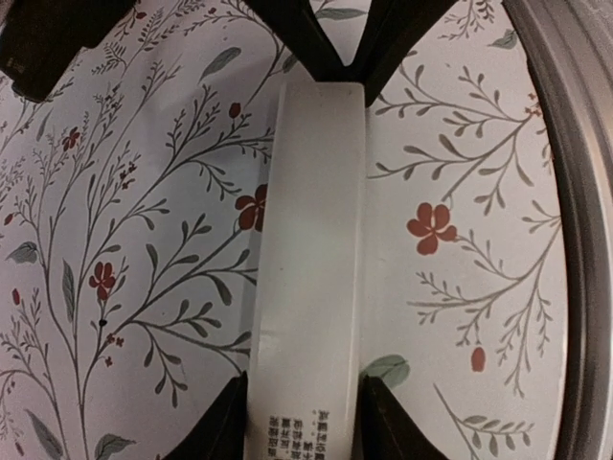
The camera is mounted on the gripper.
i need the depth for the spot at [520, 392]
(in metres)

approximately 0.087 metres

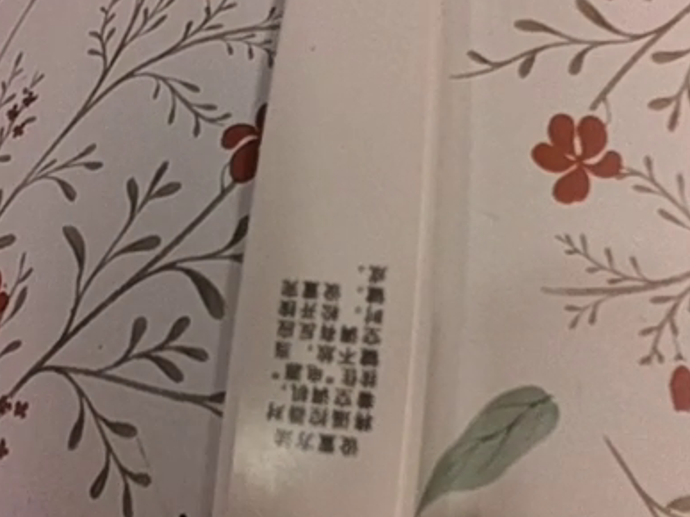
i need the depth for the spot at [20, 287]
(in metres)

approximately 0.121 metres

